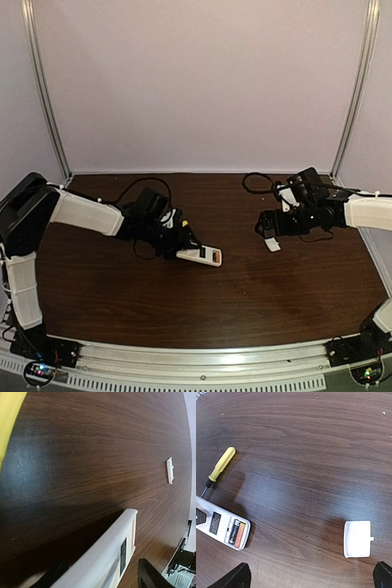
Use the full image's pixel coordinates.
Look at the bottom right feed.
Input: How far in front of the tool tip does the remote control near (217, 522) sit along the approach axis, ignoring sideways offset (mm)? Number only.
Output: 106
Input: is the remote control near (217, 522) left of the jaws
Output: Yep.
